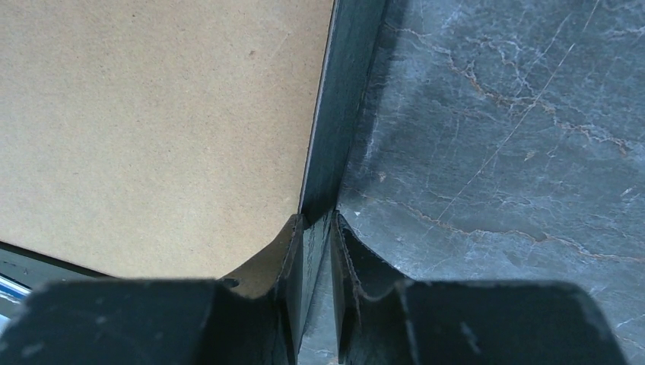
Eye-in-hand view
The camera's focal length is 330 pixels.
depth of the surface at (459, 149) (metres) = 0.131
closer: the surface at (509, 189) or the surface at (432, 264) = surface at (509, 189)
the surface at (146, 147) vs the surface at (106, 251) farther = surface at (106, 251)
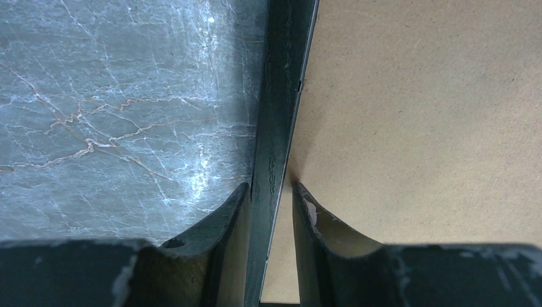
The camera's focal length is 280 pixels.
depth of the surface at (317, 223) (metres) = 0.089
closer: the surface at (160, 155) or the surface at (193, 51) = surface at (193, 51)
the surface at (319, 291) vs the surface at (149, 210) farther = surface at (149, 210)
